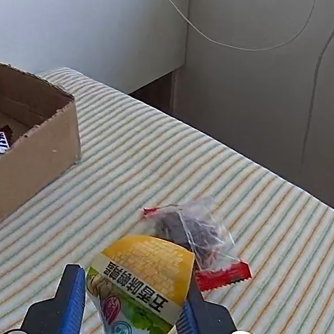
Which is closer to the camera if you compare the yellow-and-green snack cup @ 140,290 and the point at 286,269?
the yellow-and-green snack cup @ 140,290
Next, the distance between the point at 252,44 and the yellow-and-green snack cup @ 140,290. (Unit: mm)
579 millimeters
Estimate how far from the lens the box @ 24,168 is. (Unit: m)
0.23 meters
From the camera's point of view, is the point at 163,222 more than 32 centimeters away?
no
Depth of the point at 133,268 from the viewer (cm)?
11 centimeters
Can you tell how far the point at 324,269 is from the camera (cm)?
23 centimeters
